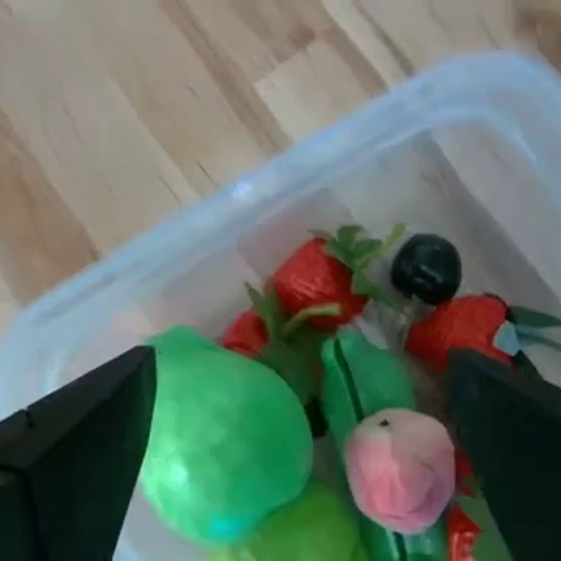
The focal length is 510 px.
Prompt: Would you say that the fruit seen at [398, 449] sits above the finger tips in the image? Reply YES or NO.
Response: NO.

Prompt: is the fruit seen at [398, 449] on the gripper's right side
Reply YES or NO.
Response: YES

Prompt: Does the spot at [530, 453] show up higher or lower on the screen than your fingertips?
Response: In the frame, the spot at [530, 453] appears lower than the fingertips.

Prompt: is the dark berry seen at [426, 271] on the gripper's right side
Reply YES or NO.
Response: YES

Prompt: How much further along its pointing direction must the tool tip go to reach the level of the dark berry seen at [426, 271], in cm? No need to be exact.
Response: Something like 7cm.

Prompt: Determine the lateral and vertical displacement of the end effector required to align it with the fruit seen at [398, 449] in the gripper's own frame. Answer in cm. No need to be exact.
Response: It's 3cm right and 3cm down.

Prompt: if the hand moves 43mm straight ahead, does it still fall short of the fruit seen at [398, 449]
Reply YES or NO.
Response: NO

